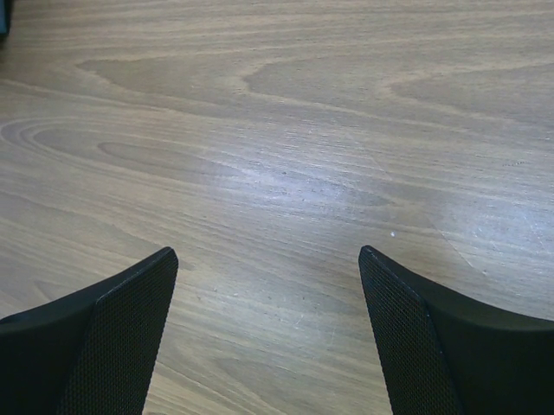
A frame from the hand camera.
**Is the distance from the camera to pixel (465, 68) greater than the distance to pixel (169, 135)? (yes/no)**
No.

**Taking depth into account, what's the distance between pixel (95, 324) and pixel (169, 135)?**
22 cm.

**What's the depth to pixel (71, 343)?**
8 cm.

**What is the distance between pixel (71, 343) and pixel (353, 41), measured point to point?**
23 cm.

